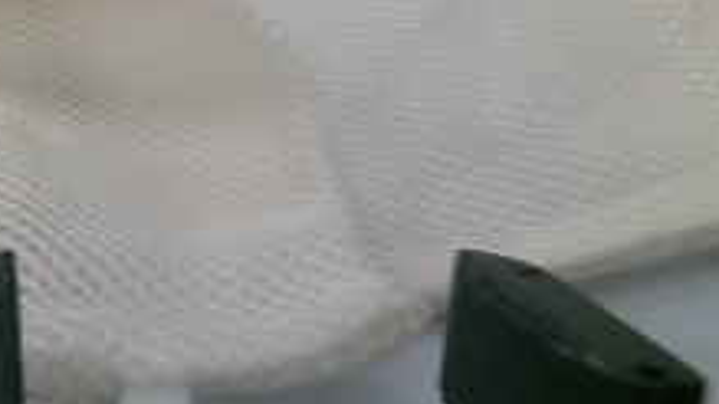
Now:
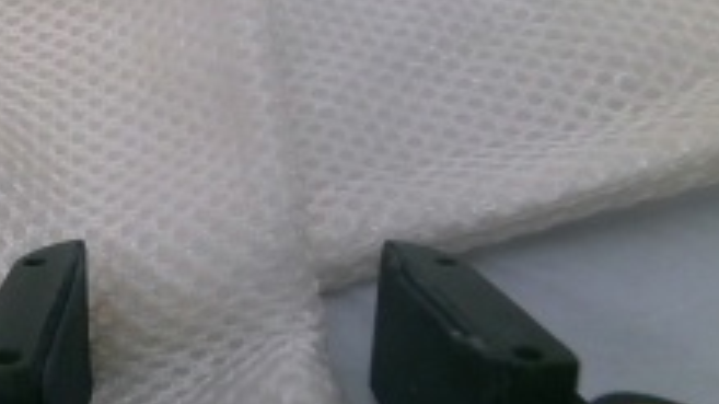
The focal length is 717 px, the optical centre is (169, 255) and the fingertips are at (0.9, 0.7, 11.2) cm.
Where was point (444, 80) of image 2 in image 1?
[459, 181]
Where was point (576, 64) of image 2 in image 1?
[559, 170]
